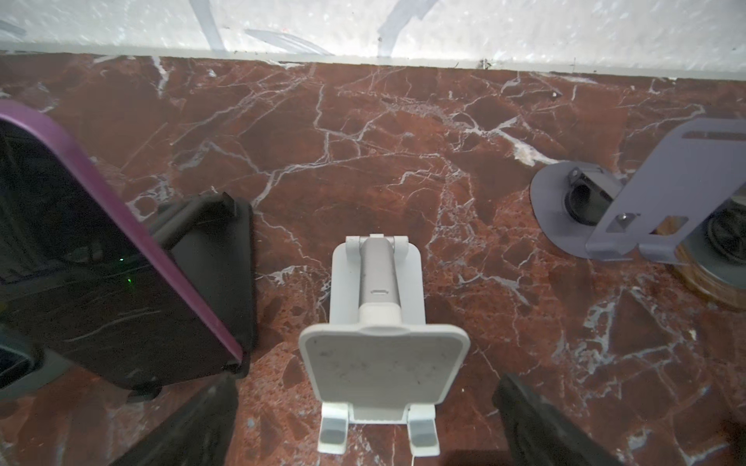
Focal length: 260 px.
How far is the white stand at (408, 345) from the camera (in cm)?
9.8
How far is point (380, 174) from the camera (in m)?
0.234
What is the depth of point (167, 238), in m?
0.148
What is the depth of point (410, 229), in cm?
21.4
